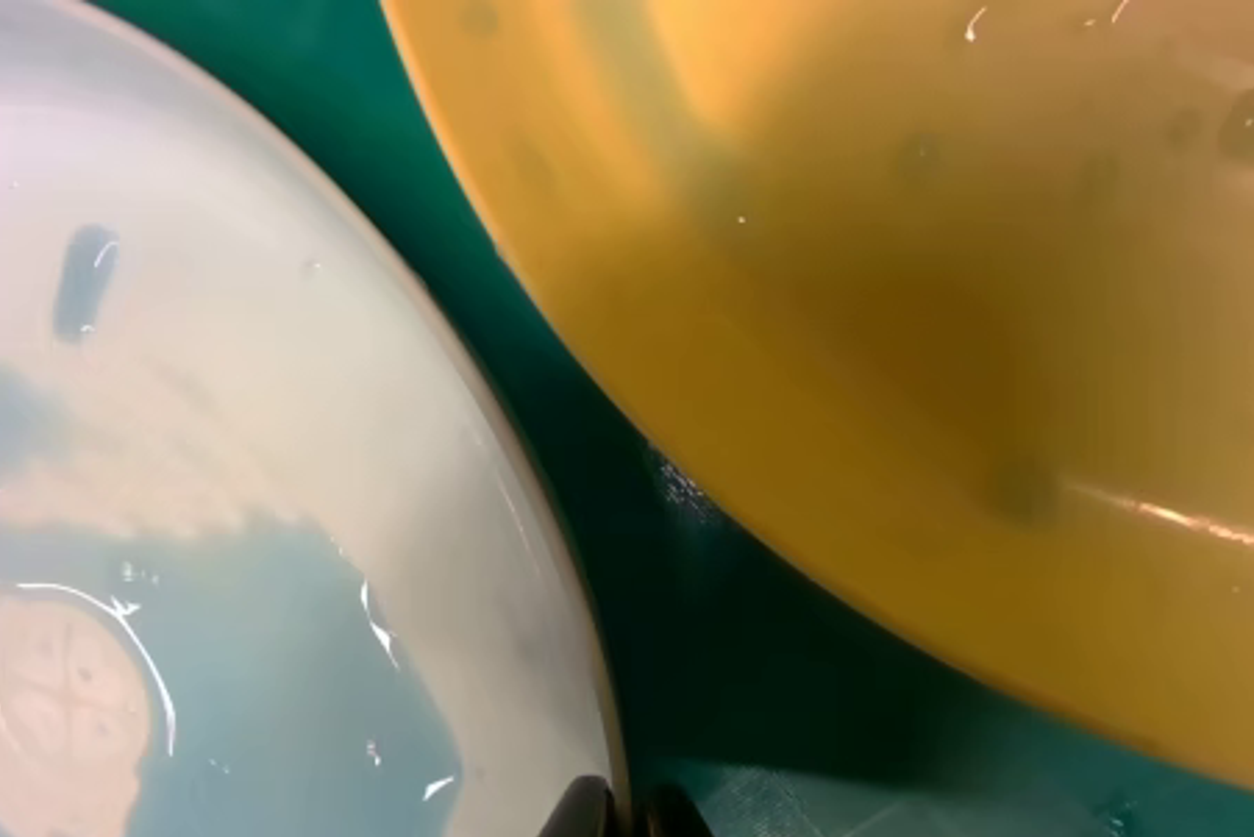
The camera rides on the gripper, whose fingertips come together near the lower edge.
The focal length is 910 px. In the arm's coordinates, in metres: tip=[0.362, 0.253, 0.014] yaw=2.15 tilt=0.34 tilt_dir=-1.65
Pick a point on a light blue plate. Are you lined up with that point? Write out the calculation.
Light blue plate: pixel (79, 560)
Spot straight below the gripper: (652, 766)
Error right in the image ≈ -0.079 m
Error up in the image ≈ 0.020 m
Image right, in the arm's axes = (cos(yaw), sin(yaw)) = (cos(2.15), sin(2.15)) = (-0.547, 0.837)
Image up, in the arm's axes = (-sin(yaw), cos(yaw)) = (-0.837, -0.547)
Move = error right · image right + error up · image up = -0.079 · (-0.547, 0.837) + 0.020 · (-0.837, -0.547) = (0.026, -0.077) m
Goal = tip + move = (0.362, 0.253) + (0.026, -0.077) = (0.388, 0.176) m
Length of the move = √(0.026² + (-0.077)²) = 0.081 m
Lined up (within 0.02 m)? 0.081 ≥ 0.02, so no
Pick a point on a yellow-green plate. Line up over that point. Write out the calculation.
Yellow-green plate: pixel (994, 335)
Spot straight below the gripper: (652, 766)
Error right in the image ≈ 0.033 m
Error up in the image ≈ 0.051 m
Image right, in the arm's axes = (cos(yaw), sin(yaw)) = (cos(2.15), sin(2.15)) = (-0.547, 0.837)
Image up, in the arm's axes = (-sin(yaw), cos(yaw)) = (-0.837, -0.547)
Move = error right · image right + error up · image up = 0.033 · (-0.547, 0.837) + 0.051 · (-0.837, -0.547) = (-0.061, 0.000) m
Goal = tip + move = (0.362, 0.253) + (-0.061, 0.000) = (0.301, 0.253) m
Length of the move = √((-0.061)² + 0.000²) = 0.061 m
Already lined up (within 0.02 m)? 0.061 ≥ 0.02, so no
